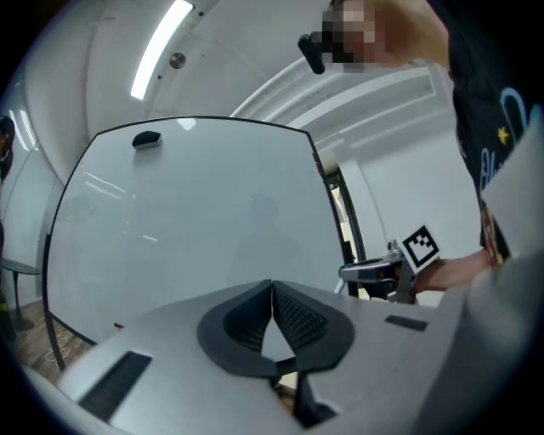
<question>Give the depth of the surface at (303,249) relative to the camera. (Unit: millimeters) Reply in plain English.</question>
<answer>Depth: 365 mm.</answer>
<question>The surface at (168,232) — depth? (Unit: millimeters) Reply in plain English.</question>
<answer>I'd estimate 280 mm.</answer>
<question>So how far away from us is the surface at (381,167) in this picture? (Unit: millimeters) Reply in plain English.</question>
<answer>About 600 mm from the camera.</answer>
<question>What is the distance between the camera and the surface at (372,228)? (Unit: millimeters) Reply in plain English.</question>
<answer>559 mm or so.</answer>
<question>Which would the camera see as farther away: the surface at (182,160) or the surface at (361,140)? Reply in plain English.</question>
<answer>the surface at (361,140)</answer>
<question>depth from camera for the surface at (222,170)
(Unit: millimeters) Reply in plain English.</question>
<answer>Maybe 383 mm.</answer>
